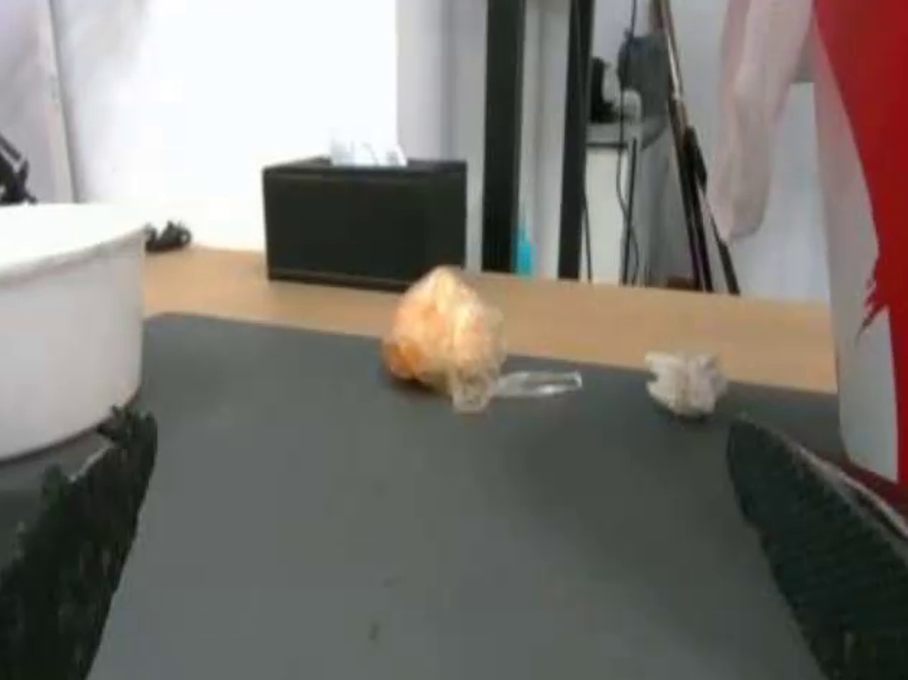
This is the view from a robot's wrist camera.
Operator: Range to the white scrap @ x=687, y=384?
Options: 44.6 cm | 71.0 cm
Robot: 44.6 cm
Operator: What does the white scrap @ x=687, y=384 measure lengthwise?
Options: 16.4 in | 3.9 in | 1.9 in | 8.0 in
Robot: 1.9 in
